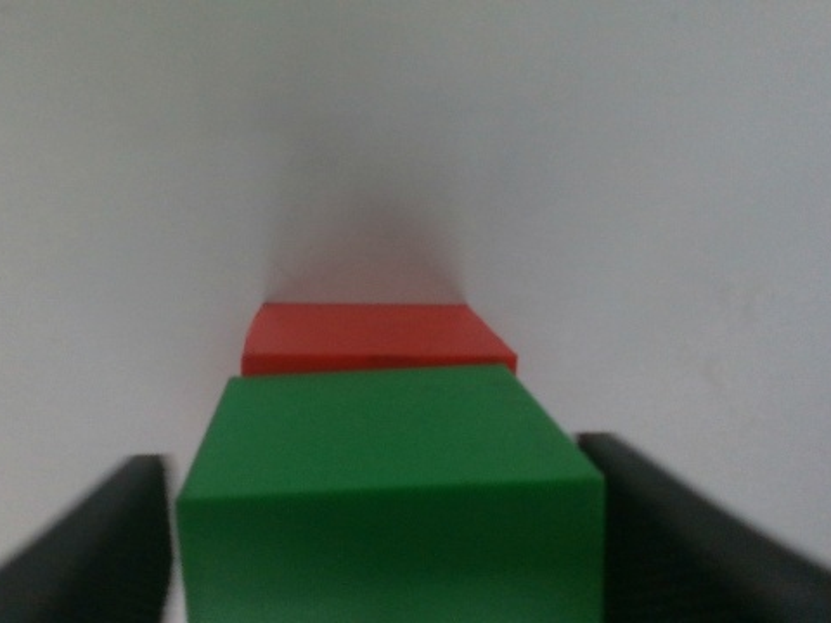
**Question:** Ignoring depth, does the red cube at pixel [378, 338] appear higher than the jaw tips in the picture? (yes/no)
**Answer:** Yes

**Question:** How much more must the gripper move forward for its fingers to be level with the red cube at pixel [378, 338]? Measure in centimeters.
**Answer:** 4.6 centimeters

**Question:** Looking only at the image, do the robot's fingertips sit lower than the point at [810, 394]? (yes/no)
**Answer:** Yes

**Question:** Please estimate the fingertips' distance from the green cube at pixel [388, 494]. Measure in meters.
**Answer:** 0.022 meters

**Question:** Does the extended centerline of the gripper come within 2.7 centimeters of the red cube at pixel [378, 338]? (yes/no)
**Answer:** Yes

